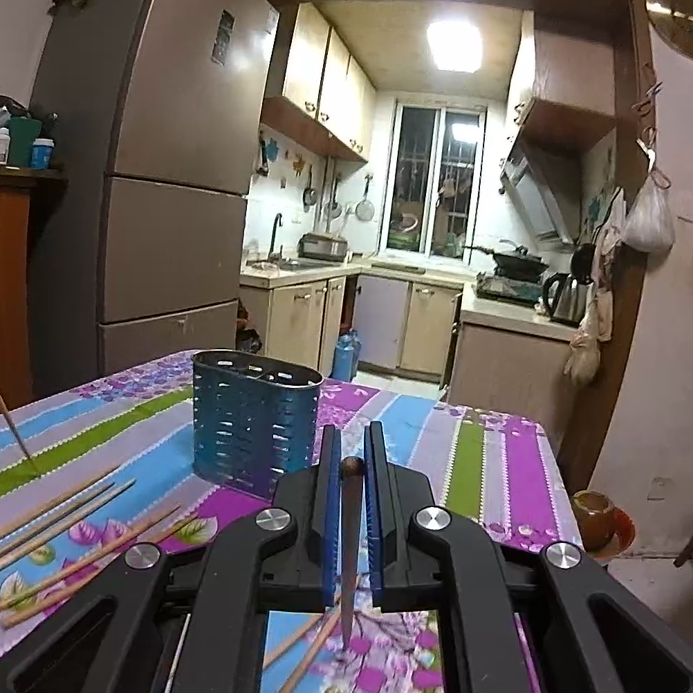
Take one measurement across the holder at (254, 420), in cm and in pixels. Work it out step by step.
Real span ≈ 15.6 cm
Edges: (245, 492), (258, 355)
Span in pixels = √((258 − 245)² + (492 − 355)²) = 138 px
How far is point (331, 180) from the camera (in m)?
3.49
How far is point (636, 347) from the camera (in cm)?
114.4
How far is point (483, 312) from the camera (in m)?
1.58
